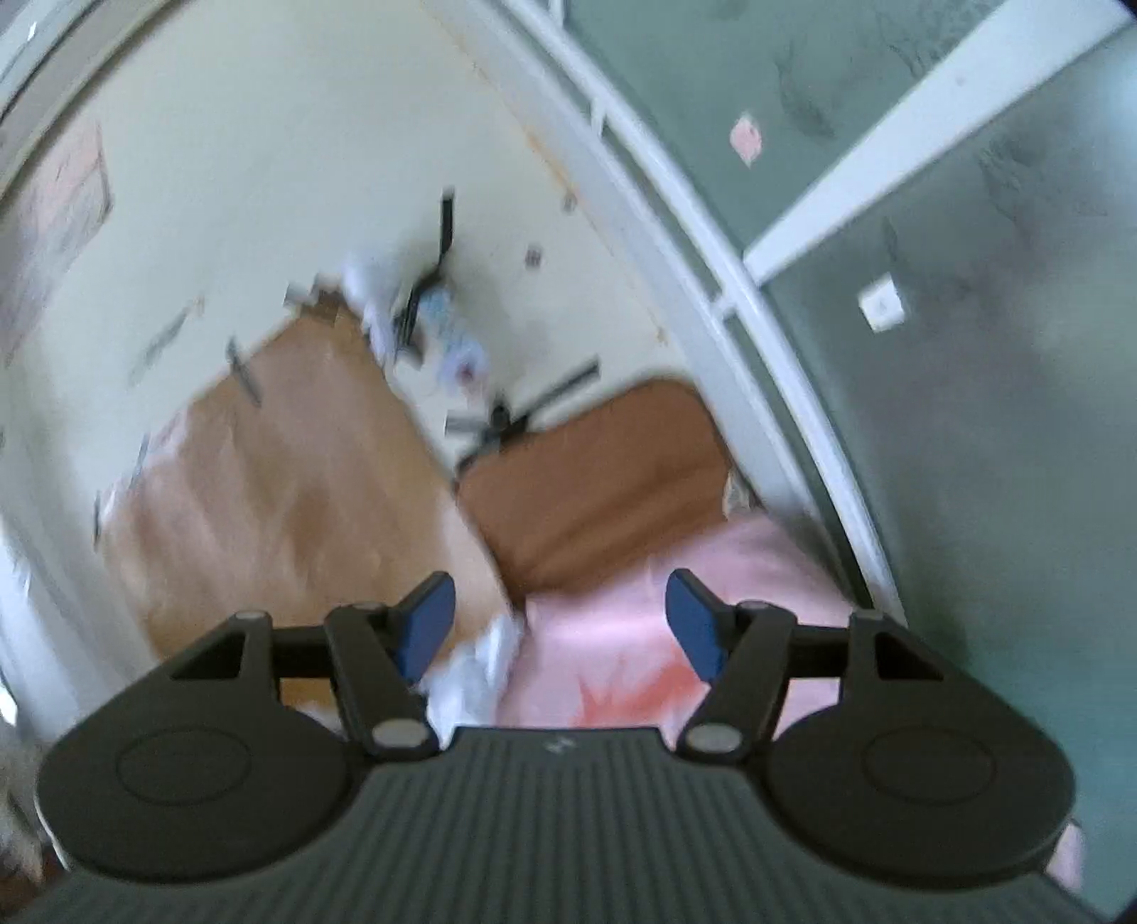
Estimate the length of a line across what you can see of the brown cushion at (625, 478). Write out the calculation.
Physical span ≈ 32.3 cm
Opposite edges: (489, 547), (717, 432)
Span in the image = √((717 - 489)² + (547 - 432)²) = 255 px
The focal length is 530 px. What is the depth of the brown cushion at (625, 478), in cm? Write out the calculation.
Distance = focal length · physical span / span in the image = 530 · 32.3 / 255 = 67.1 cm
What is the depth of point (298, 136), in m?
0.724
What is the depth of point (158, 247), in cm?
75.5
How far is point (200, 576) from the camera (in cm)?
72.8
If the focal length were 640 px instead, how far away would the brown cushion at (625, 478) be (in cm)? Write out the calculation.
Distance = focal length · physical span / span in the image = 640 · 32.3 / 255 = 81.1 cm
